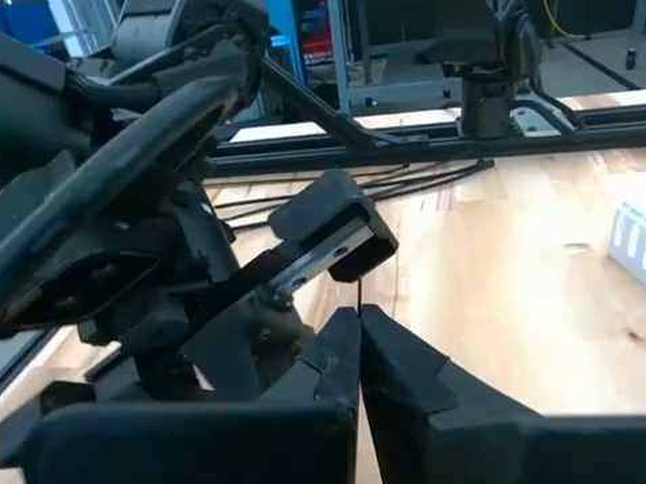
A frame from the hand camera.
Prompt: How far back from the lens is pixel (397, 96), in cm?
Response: About 263.8 cm.

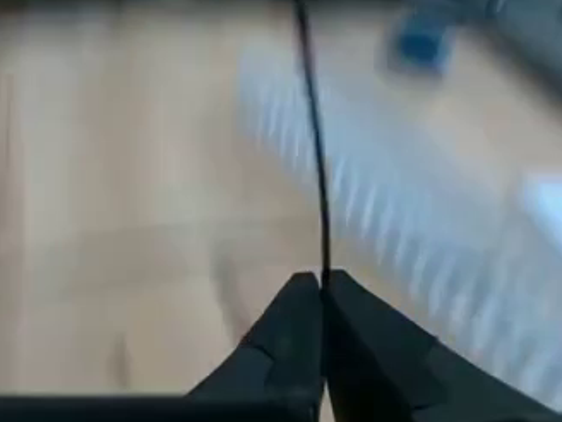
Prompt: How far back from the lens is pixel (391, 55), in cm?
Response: About 50.7 cm.

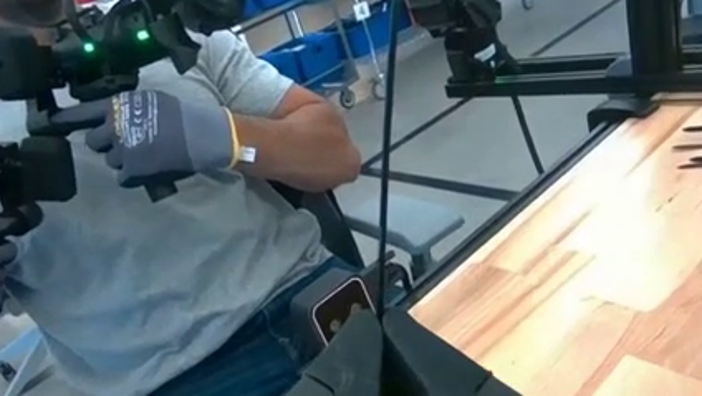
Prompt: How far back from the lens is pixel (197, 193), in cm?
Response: About 64.4 cm.

